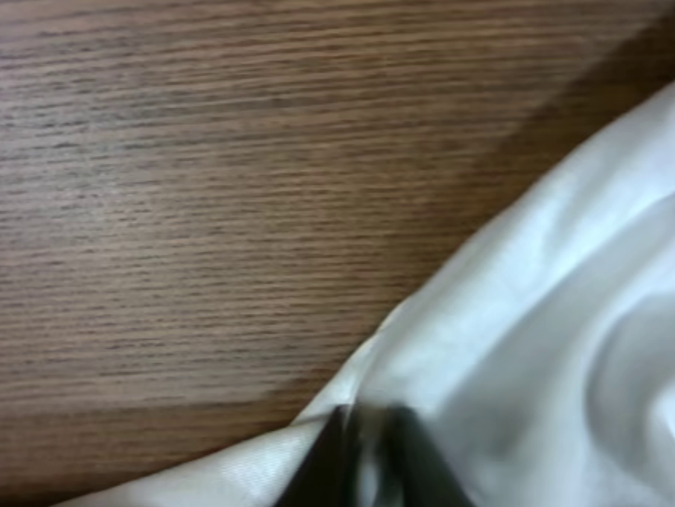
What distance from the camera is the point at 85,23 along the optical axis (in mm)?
111

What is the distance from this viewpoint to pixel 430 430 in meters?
0.121

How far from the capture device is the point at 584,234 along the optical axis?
105 millimetres

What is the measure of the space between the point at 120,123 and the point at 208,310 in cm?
4.8

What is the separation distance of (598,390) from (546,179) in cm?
5.4

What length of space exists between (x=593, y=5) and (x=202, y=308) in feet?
0.370

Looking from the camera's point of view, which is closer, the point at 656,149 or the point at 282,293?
the point at 656,149

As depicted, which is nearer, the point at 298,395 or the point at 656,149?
the point at 656,149

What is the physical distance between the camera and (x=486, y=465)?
0.122m

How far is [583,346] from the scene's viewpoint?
0.368 feet

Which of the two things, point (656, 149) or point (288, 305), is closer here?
point (656, 149)

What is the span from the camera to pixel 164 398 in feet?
0.428

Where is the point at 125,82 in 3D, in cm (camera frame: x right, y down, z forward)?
(-4.7, -3.8, 11.3)

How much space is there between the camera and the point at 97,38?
112 mm

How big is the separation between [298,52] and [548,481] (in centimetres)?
12.0

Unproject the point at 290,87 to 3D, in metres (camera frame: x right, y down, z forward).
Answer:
(-0.010, -0.037, 0.110)

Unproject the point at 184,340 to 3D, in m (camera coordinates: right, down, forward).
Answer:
(-0.038, 0.022, 0.126)

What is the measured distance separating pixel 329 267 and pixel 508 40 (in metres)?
0.065

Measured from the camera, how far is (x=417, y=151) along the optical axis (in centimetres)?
11.0

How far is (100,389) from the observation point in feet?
0.432

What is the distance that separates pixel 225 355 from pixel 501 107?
0.291 feet
